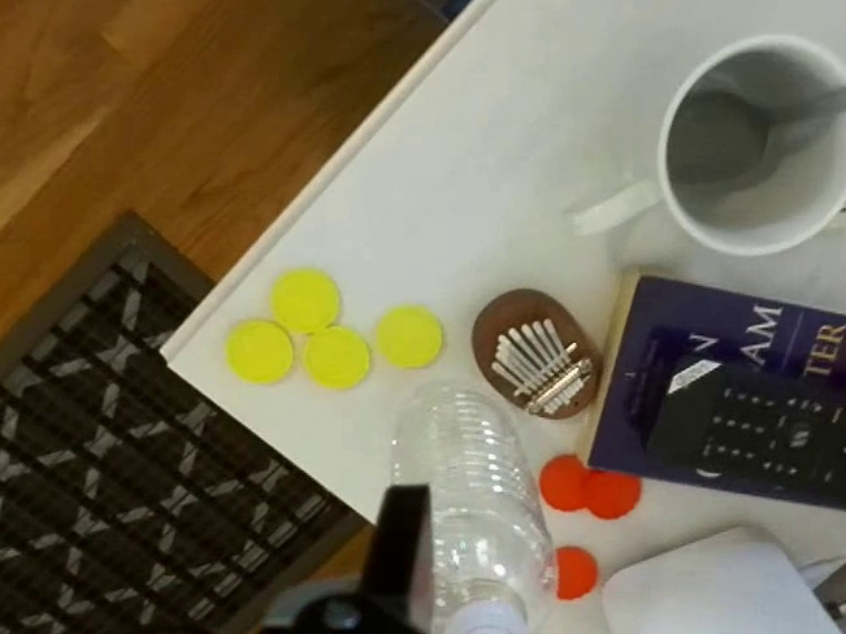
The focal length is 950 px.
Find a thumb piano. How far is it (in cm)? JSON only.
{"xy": [533, 351], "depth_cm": 46.2}
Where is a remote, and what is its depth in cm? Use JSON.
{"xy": [812, 442], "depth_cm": 46.2}
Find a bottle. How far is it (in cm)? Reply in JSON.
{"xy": [471, 485], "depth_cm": 37.3}
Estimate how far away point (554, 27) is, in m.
0.429
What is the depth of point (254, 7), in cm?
99.0
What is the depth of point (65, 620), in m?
1.301
